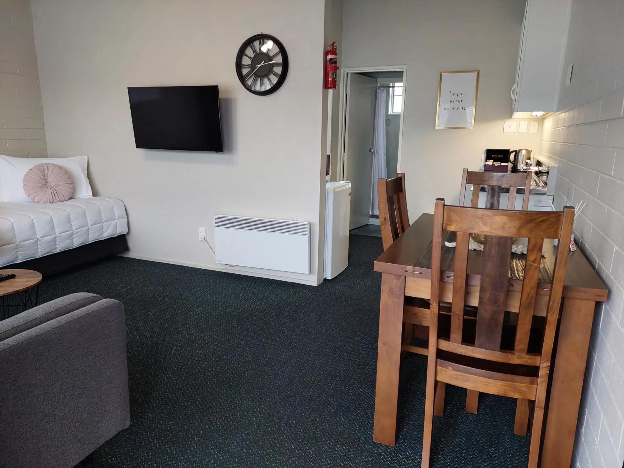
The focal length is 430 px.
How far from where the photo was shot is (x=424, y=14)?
4.51 m

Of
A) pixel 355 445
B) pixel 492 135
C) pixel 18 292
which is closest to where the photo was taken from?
pixel 355 445

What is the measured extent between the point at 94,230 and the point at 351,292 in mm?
2468

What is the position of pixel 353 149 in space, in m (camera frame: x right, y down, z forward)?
(0.54, -1.10, 5.54)

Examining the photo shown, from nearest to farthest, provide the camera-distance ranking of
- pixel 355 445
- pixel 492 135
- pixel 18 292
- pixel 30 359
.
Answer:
pixel 30 359 < pixel 355 445 < pixel 18 292 < pixel 492 135

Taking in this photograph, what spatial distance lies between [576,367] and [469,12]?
157 inches

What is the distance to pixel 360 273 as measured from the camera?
4.04 metres

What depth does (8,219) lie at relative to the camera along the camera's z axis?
3346mm

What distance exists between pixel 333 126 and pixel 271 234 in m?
2.01

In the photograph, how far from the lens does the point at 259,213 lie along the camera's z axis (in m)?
3.79

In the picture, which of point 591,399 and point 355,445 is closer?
point 591,399

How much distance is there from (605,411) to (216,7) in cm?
372

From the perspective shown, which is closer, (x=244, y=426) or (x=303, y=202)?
(x=244, y=426)

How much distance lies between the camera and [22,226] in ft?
11.1

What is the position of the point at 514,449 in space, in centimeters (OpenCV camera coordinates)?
(85, 91, 180)

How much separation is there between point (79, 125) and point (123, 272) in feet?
5.32

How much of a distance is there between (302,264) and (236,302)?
64 centimetres

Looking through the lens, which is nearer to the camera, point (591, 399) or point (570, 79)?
point (591, 399)

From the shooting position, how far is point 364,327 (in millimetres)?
2904

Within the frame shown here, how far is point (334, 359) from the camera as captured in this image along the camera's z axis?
250 cm

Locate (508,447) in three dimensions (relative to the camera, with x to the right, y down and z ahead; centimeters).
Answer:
(83, 90, 181)

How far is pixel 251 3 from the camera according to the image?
3436mm

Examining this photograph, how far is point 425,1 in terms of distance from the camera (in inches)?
176
